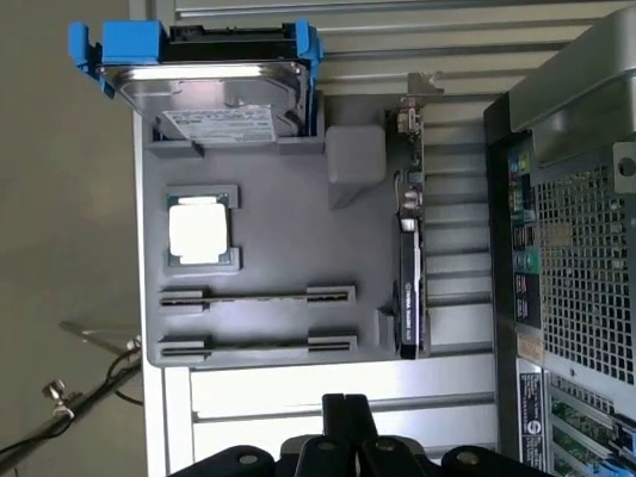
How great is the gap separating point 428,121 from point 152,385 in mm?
304

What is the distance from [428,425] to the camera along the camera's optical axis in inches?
14.53

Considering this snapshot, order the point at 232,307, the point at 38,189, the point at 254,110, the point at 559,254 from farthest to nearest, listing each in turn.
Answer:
the point at 38,189 → the point at 232,307 → the point at 559,254 → the point at 254,110

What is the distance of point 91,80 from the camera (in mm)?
1244

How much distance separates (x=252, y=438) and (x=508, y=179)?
0.921ft

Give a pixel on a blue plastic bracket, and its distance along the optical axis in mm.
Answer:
(133,43), 210 mm

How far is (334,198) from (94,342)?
111.1 centimetres

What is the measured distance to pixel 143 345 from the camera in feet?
1.177

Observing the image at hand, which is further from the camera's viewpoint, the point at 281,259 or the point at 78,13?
the point at 78,13

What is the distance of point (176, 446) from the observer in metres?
0.363

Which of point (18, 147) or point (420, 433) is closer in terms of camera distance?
point (420, 433)

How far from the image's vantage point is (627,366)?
234 mm

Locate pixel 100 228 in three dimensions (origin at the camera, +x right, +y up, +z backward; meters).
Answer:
(-0.576, 0.027, -1.229)

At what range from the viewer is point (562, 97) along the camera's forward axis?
0.260 metres

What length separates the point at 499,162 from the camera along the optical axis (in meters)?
0.359

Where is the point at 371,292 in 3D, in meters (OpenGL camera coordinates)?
(0.041, -0.042, -0.362)

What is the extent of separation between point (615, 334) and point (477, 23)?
0.266 metres

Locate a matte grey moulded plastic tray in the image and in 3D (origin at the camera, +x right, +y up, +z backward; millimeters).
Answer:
(284,216), at (-26, 17, -363)

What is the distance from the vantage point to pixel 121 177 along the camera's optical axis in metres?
1.236

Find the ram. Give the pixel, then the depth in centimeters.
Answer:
(258, 348), 34.6 centimeters
